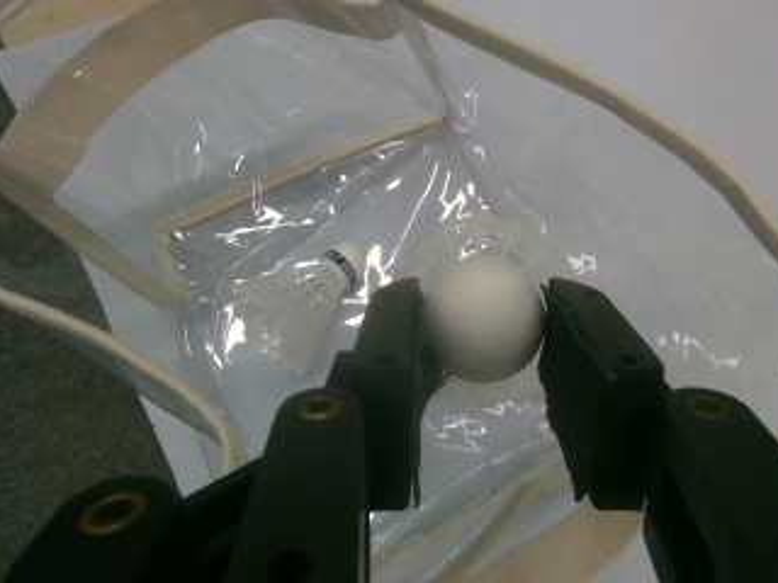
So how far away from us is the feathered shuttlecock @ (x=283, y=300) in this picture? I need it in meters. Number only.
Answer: 0.285
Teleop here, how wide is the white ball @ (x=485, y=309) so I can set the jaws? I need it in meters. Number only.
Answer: 0.023
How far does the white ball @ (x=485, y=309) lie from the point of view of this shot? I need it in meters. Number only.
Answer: 0.095
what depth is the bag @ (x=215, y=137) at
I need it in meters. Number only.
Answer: 0.339
